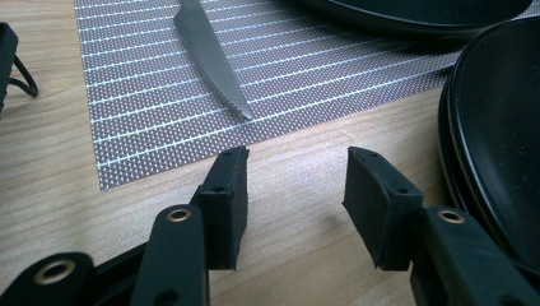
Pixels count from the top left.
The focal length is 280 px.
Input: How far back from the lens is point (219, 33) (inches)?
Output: 6.9 inches
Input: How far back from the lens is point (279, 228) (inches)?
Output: 4.2 inches
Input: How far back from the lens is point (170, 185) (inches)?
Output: 4.5 inches
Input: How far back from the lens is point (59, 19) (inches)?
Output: 6.6 inches
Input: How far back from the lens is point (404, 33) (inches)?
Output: 6.5 inches
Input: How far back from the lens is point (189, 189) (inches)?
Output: 4.5 inches
